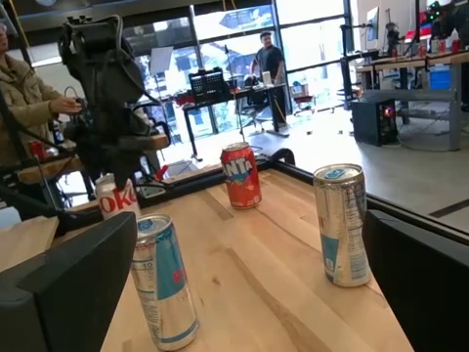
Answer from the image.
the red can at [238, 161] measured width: 6 cm
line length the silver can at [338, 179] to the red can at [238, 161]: 29 cm
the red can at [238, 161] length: 13 cm
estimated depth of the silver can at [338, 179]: 33 cm
